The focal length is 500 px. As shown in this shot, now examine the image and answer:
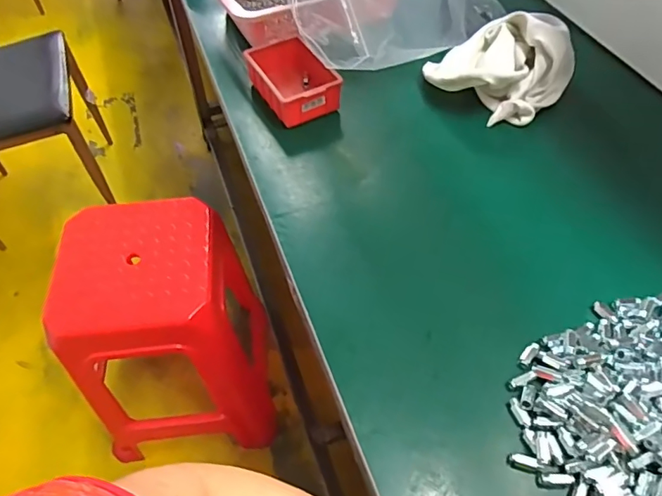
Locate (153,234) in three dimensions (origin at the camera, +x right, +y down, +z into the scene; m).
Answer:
(-0.347, -0.027, 0.965)

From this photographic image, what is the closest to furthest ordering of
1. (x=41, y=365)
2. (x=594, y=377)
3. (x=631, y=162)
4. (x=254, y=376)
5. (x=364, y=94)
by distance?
(x=594, y=377) → (x=631, y=162) → (x=364, y=94) → (x=254, y=376) → (x=41, y=365)

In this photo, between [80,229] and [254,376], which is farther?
[254,376]

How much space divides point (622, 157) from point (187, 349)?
0.77m

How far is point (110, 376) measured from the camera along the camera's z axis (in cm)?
135.2

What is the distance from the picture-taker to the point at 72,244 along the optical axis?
0.96 meters

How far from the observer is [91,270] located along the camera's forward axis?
926 millimetres

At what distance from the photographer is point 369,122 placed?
77.7 cm

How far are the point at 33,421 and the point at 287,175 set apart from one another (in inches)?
46.57

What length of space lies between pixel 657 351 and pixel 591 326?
0.06 m

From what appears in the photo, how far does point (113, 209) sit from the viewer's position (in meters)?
1.02

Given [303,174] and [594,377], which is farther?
[303,174]

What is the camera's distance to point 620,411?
1.520 feet

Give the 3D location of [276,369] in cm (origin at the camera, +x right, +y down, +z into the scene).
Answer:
(-14.9, 32.9, 135.3)

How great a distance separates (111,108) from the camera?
214.1 cm

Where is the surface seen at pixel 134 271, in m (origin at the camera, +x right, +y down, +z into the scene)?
(-0.369, 0.044, 0.926)

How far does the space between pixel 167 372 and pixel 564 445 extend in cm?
120.3

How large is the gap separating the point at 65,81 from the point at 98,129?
56.1 centimetres

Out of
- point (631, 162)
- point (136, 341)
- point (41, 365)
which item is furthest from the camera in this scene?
point (41, 365)

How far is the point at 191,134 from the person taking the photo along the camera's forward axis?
2.05 metres

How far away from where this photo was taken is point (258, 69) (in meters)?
0.76

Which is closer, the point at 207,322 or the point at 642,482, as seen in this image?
the point at 642,482

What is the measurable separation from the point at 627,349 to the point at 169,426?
3.189 ft
